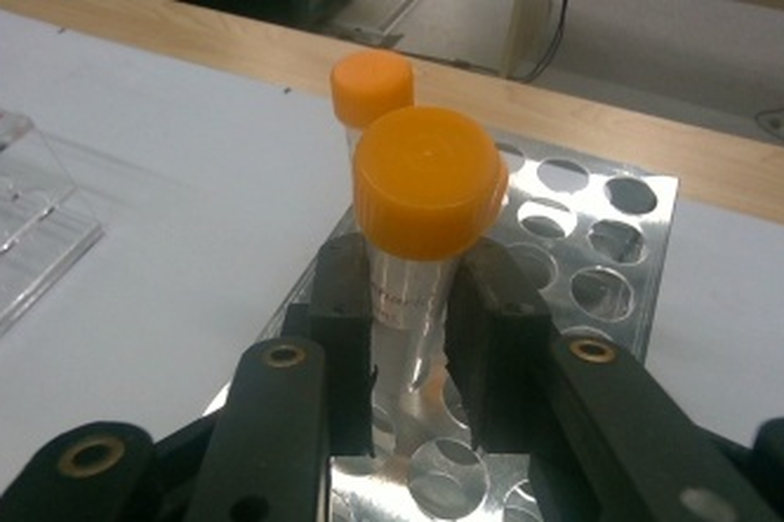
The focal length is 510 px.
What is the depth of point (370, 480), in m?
0.12
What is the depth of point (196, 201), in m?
0.28
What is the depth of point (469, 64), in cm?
162.6
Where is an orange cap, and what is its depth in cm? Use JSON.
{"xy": [429, 165], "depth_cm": 6.3}
